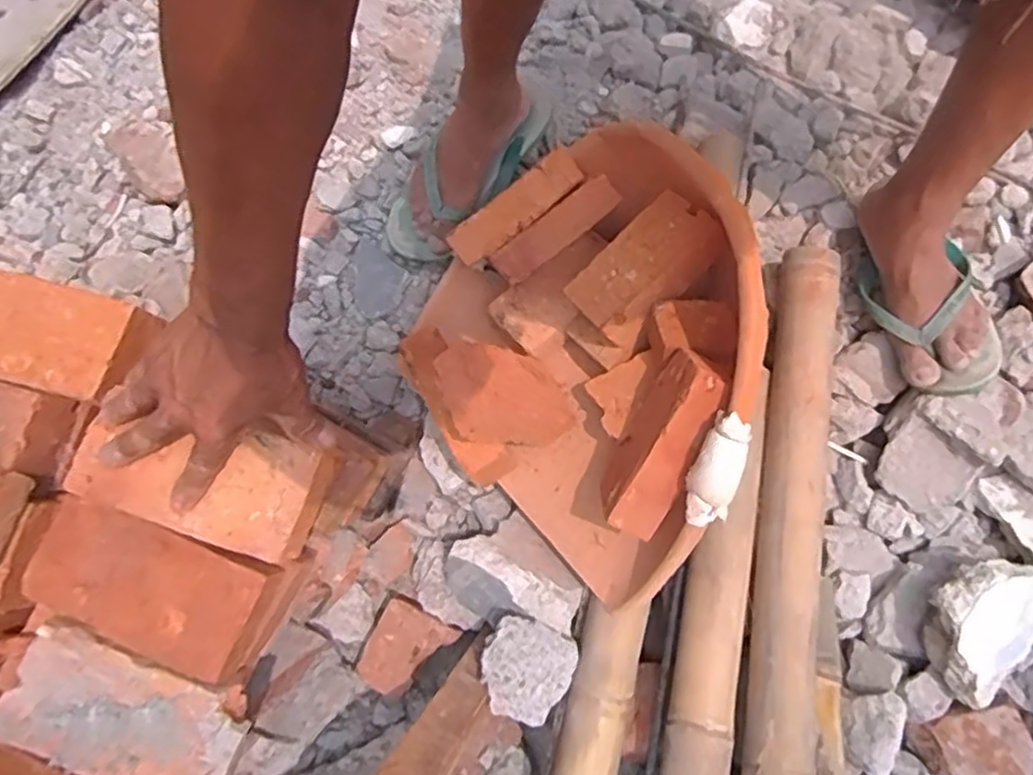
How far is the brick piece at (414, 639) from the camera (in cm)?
68.4
